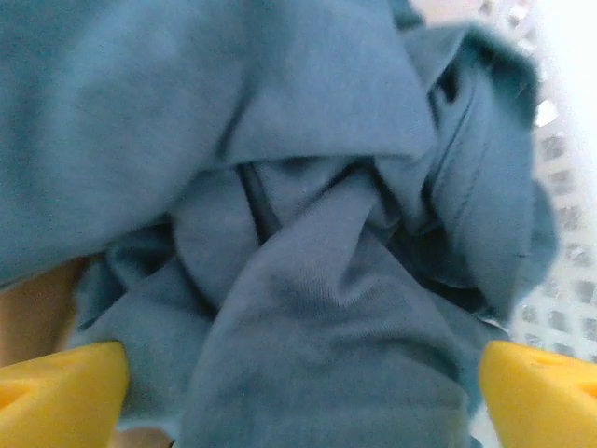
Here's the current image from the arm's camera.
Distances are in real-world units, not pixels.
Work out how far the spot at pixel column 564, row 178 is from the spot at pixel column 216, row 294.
4.2 inches.
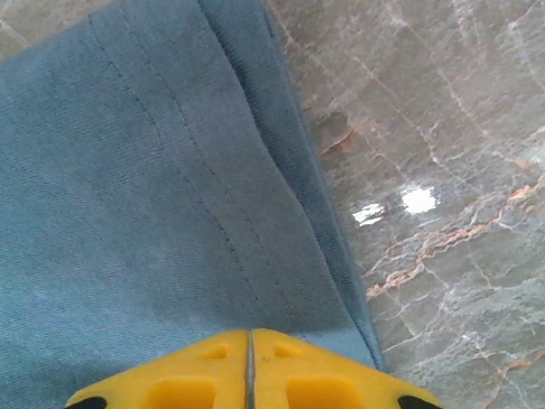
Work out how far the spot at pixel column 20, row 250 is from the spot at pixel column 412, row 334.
4.0 inches.
